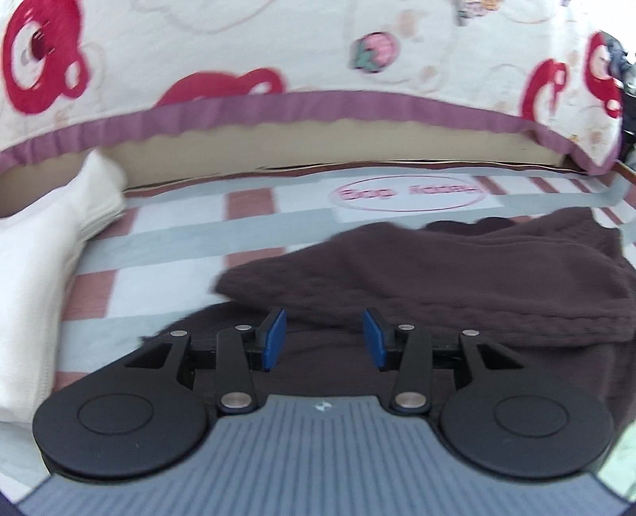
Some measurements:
| closer to camera (the spot at (320,92) vs the spot at (475,461)) | spot at (475,461) |
| the spot at (162,97) depth value (mm) | 325 |
| estimated depth of the spot at (460,346) (mm) | 88 |
| camera range to the spot at (390,201) (mm) | 414 |
| measured depth of the spot at (135,347) (mm) | 227 |
| estimated depth of the spot at (322,313) (mm) | 239 |
| the spot at (135,347) ↔ the spot at (320,92) distance (mm) | 396 |
| the spot at (460,346) to the spot at (475,461) dist (mm) | 50 |
